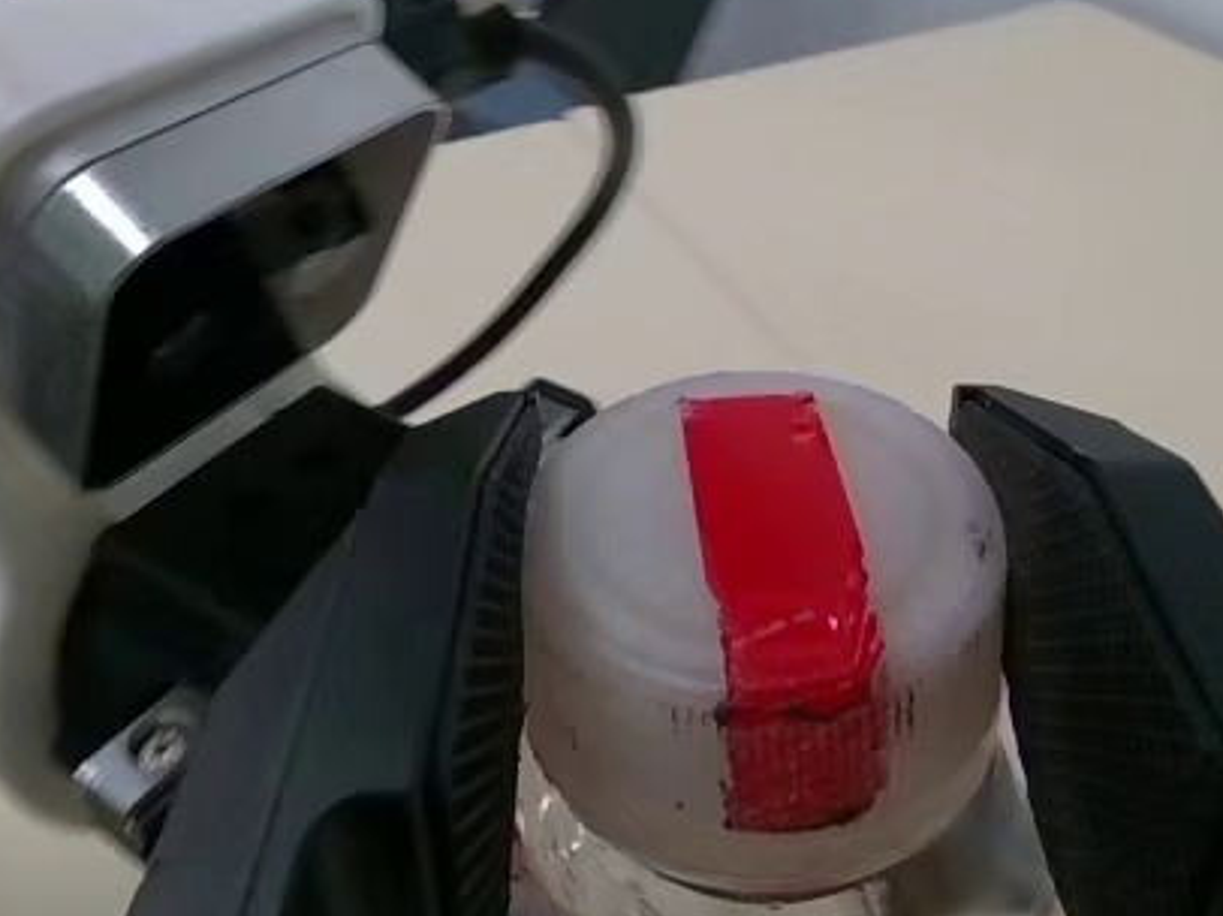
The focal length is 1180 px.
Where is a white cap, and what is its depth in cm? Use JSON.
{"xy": [769, 558], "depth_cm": 8.1}
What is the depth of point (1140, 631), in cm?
6.6
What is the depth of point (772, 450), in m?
0.089
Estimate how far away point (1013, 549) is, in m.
0.087
